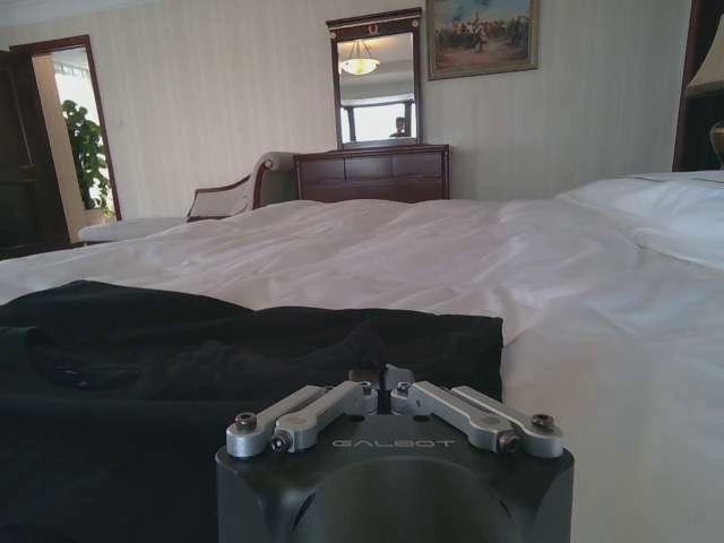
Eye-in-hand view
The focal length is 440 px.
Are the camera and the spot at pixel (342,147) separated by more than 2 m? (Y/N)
Y
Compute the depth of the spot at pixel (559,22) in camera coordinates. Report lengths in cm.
About 310.6 cm from the camera.
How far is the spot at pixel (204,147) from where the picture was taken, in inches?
Somewhere near 158.7 in.
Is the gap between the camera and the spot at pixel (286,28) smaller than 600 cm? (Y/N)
Y
